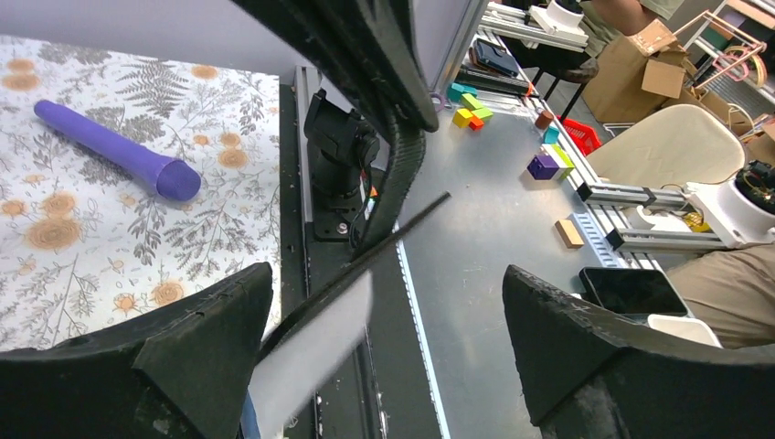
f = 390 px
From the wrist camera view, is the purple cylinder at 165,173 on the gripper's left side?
yes
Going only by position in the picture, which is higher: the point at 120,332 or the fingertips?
the fingertips
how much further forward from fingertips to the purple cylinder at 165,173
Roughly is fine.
26 cm
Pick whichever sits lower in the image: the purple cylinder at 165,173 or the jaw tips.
the jaw tips
